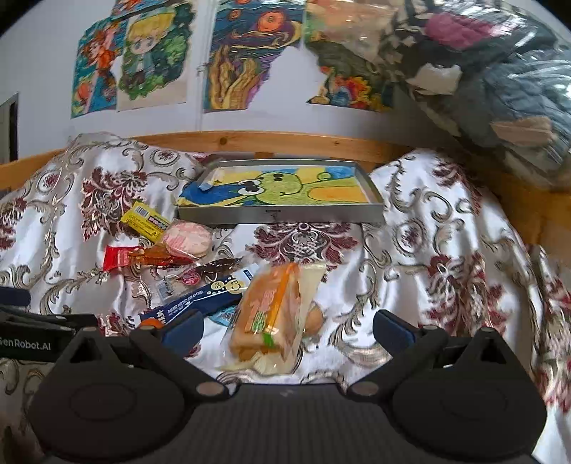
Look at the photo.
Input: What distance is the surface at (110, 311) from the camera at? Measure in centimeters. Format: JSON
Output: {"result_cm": 24.8}
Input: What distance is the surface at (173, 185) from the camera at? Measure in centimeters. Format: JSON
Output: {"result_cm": 47.6}
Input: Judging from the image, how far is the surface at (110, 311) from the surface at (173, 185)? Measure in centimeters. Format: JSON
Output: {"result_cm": 30.2}
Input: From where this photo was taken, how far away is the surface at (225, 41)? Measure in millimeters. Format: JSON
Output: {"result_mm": 554}
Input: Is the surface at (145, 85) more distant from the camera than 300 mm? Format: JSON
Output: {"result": true}
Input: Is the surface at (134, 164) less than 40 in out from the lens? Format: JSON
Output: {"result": true}
